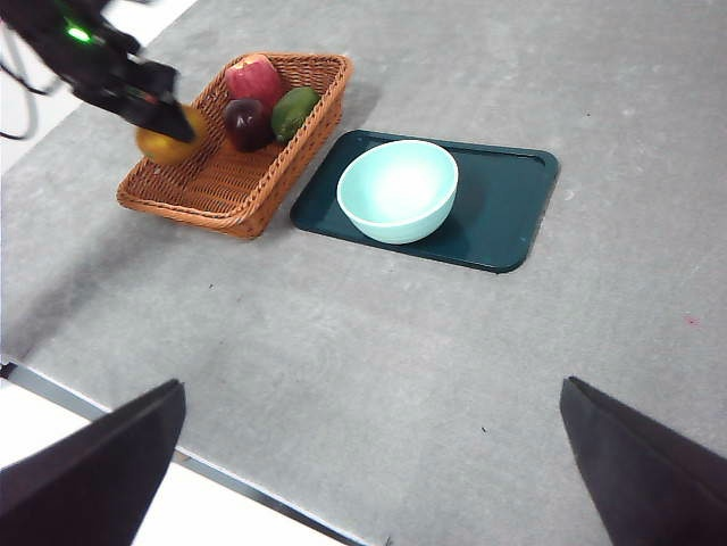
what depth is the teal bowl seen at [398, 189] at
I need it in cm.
The depth is 55.3 cm.
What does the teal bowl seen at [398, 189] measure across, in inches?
Best guess: 4.7 in.
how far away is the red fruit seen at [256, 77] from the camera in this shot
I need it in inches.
The red fruit seen at [256, 77] sits about 25.8 in away.
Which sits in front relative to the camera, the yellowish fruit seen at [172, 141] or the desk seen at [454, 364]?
Looks like the desk.
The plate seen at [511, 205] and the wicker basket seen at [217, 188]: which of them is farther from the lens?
Probably the wicker basket.
